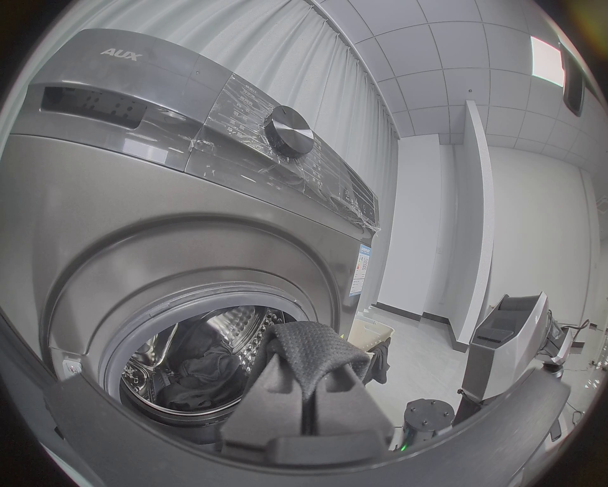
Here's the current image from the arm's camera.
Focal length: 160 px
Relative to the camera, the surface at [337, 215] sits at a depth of 0.241 m.
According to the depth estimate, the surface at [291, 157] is 0.158 m from the camera.
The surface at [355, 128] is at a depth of 1.256 m.
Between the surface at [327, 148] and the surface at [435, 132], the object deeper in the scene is the surface at [435, 132].
